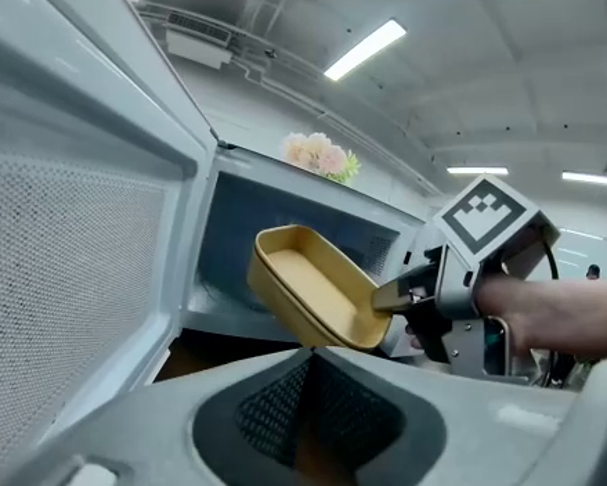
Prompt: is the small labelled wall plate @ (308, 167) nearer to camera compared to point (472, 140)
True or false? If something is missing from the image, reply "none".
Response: none

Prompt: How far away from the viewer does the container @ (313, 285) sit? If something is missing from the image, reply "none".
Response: Close to 26.1 centimetres.

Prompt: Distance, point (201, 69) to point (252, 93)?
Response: It comes to 93.4 centimetres.

